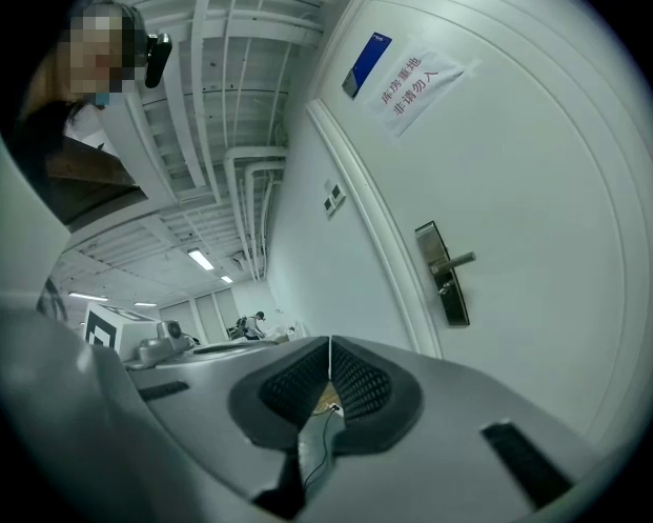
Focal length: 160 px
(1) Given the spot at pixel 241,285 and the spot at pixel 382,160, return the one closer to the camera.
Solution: The spot at pixel 382,160.
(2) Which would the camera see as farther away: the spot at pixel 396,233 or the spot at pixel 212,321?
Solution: The spot at pixel 212,321.
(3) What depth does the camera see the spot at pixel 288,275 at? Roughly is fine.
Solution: 216 cm.
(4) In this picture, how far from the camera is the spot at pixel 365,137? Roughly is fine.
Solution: 50 cm.
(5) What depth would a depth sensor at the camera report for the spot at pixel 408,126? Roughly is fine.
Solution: 36 cm.
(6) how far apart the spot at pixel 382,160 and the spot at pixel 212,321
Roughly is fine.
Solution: 508 cm.
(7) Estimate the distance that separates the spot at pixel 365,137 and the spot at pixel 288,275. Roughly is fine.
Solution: 190 cm.
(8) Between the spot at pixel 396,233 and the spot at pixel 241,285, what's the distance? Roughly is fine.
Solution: 423 cm.
